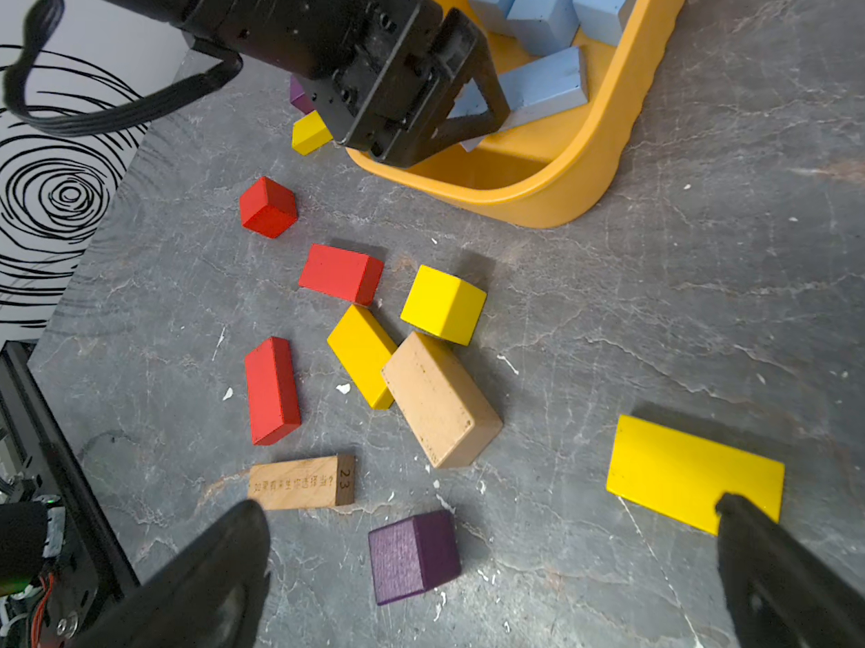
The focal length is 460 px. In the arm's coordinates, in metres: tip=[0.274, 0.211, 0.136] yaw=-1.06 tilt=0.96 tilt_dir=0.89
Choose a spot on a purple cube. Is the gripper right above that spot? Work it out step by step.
Purple cube: pixel (412, 556)
Where the gripper would land: (622, 493)
Error right in the picture ≈ -0.093 m
Error up in the picture ≈ -0.026 m
Picture right, in the arm's axes = (cos(yaw), sin(yaw)) = (cos(-1.06), sin(-1.06)) = (0.489, -0.872)
Picture up, in the arm's axes = (-sin(yaw), cos(yaw)) = (0.872, 0.489)
Move = error right × picture right + error up × picture up = -0.093 × (0.489, -0.872) + (-0.026) × (0.872, 0.489) = (-0.068, 0.068) m
Target = tip + move = (0.274, 0.211) + (-0.068, 0.068) = (0.206, 0.279) m
Distance to move = √((-0.068)² + 0.068²) = 0.096 m
Lined up (within 0.02 m)? 0.096 ≥ 0.02, so no
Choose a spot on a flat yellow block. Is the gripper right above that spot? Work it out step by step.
Flat yellow block: pixel (682, 467)
Where the gripper would land: (622, 493)
Error right in the picture ≈ 0.023 m
Error up in the picture ≈ 0.009 m
Picture right, in the arm's axes = (cos(yaw), sin(yaw)) = (cos(-1.06), sin(-1.06)) = (0.489, -0.872)
Picture up, in the arm's axes = (-sin(yaw), cos(yaw)) = (0.872, 0.489)
Move = error right × picture right + error up × picture up = 0.023 × (0.489, -0.872) + 0.009 × (0.872, 0.489) = (0.019, -0.016) m
Target = tip + move = (0.274, 0.211) + (0.019, -0.016) = (0.293, 0.195) m
Distance to move = √(0.019² + (-0.016)²) = 0.025 m
Lined up (within 0.02 m)? 0.025 ≥ 0.02, so no
